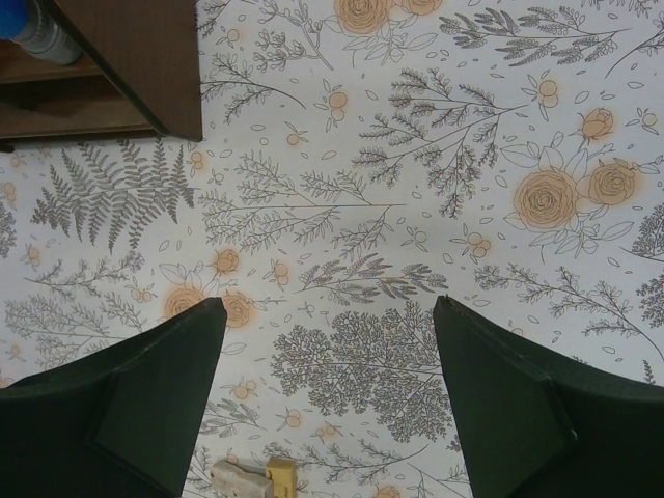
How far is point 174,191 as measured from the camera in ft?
1.055

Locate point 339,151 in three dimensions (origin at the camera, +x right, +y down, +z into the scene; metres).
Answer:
(0.005, -0.073, 0.293)

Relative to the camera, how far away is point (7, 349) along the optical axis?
37.0 cm

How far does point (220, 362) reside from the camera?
329 mm

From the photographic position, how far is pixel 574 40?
0.841 feet

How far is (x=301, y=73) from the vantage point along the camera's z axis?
29.3 centimetres

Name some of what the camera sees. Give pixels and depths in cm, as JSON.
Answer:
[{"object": "organiser", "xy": [146, 62], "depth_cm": 24.4}]

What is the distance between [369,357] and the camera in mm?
304

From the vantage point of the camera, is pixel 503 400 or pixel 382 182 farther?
pixel 382 182

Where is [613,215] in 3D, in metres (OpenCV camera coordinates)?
(0.183, -0.025, 0.262)

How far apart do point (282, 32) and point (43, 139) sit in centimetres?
22.2

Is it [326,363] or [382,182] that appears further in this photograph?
[326,363]

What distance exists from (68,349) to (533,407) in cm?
39.4

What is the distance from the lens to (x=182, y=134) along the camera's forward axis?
0.938 feet

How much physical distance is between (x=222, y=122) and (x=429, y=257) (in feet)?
0.603

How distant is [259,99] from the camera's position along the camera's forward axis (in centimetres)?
30.0

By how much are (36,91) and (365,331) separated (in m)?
0.290

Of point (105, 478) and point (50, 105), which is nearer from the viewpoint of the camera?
point (105, 478)
